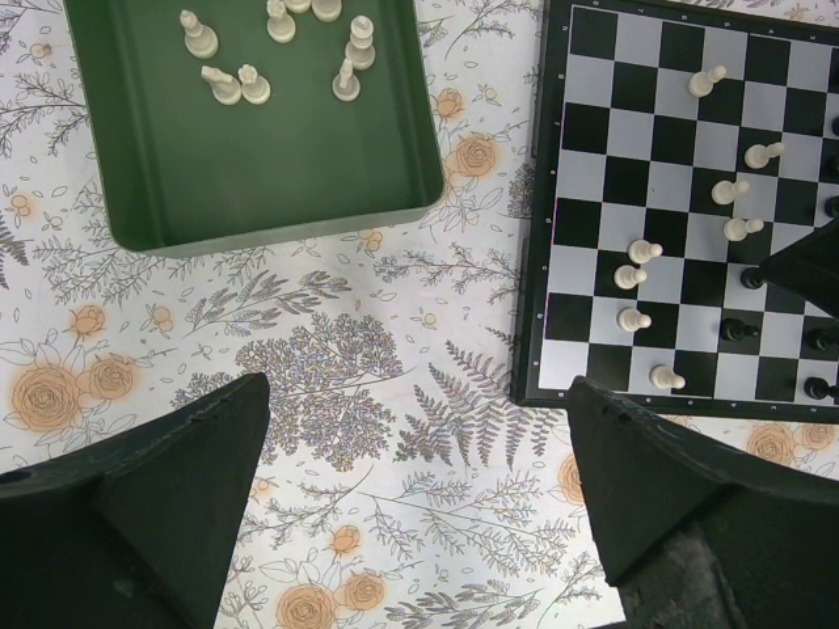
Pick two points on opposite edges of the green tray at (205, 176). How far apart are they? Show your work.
True size ≈ 18.9 cm
Edge pixels: (94, 133), (424, 83)
Size in the image = √((424 - 94)² + (133 - 83)²) = 334 px
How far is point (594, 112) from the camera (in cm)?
34.0
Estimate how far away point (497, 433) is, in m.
0.357
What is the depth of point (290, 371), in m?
0.340
